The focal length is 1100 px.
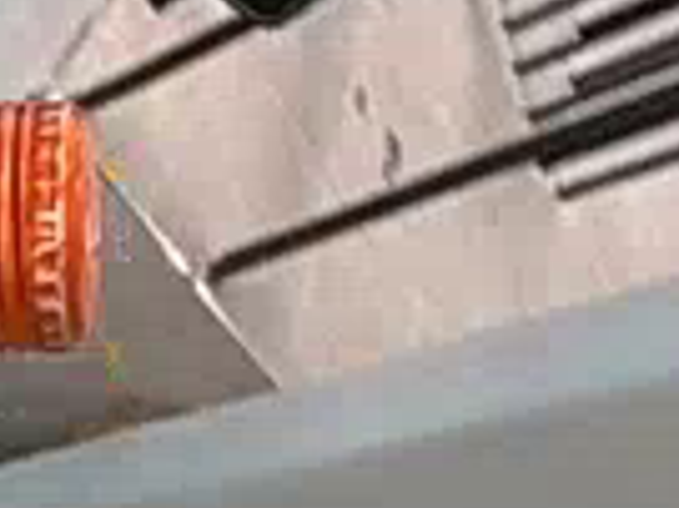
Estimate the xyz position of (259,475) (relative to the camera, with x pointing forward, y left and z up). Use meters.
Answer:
(0.340, 0.026, -0.068)

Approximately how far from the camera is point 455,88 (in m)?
2.697

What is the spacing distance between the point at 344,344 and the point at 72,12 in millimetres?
622

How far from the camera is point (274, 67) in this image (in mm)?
1776

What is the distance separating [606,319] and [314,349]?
1254mm

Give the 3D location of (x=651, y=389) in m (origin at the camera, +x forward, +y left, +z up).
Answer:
(0.292, -0.076, -0.034)

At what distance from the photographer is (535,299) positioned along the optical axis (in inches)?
99.76

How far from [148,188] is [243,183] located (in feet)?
0.790

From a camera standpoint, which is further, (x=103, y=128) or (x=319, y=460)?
(x=103, y=128)

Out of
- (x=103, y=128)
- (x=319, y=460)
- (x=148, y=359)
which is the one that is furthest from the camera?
(x=148, y=359)

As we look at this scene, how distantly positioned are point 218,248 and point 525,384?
1.132m

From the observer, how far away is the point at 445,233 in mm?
2166

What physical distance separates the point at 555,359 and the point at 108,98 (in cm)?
99.7

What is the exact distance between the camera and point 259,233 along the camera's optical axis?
153.4cm

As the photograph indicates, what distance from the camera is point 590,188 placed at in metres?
3.374

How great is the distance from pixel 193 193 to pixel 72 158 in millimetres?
1299

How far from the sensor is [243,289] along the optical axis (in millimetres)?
1438

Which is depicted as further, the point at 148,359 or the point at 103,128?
the point at 148,359

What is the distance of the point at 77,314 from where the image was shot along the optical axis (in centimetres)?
13.1

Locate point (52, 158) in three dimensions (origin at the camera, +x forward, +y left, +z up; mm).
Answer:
(127, 34, 11)

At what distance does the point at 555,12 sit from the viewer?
3919mm

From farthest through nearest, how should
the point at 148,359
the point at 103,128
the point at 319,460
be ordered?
the point at 148,359 > the point at 103,128 > the point at 319,460
